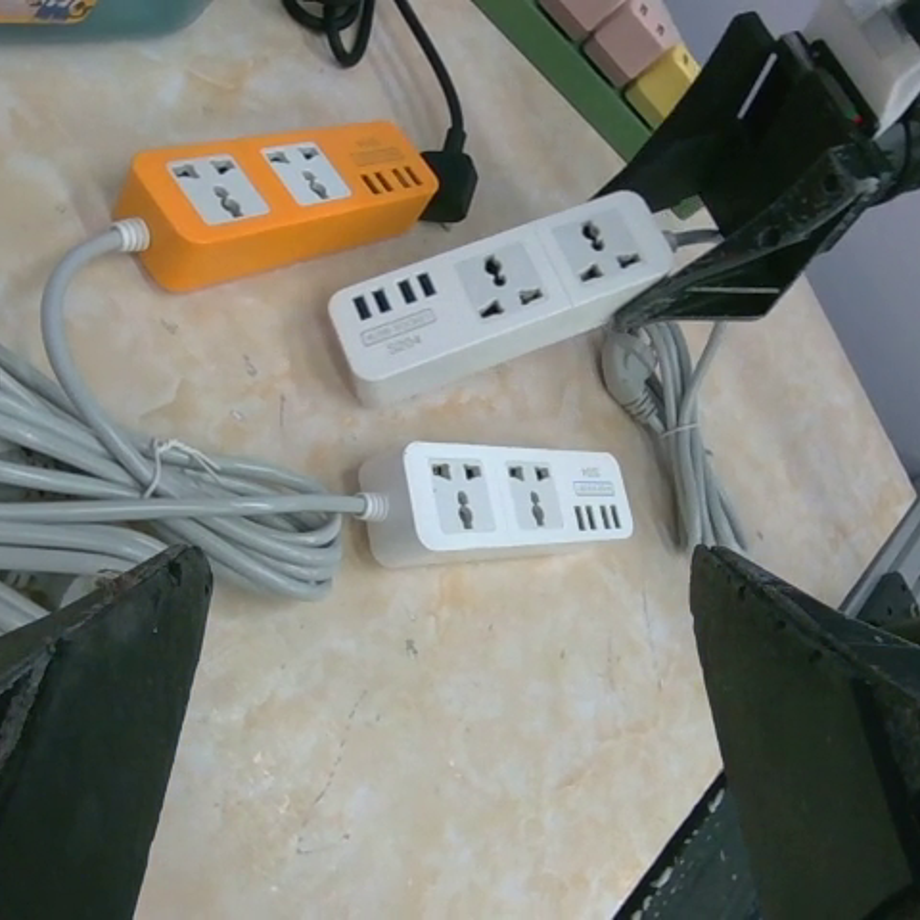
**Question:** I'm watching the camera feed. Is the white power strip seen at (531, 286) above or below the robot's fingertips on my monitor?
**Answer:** above

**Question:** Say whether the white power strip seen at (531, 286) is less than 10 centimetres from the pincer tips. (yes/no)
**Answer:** no

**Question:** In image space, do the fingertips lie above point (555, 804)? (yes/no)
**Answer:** yes

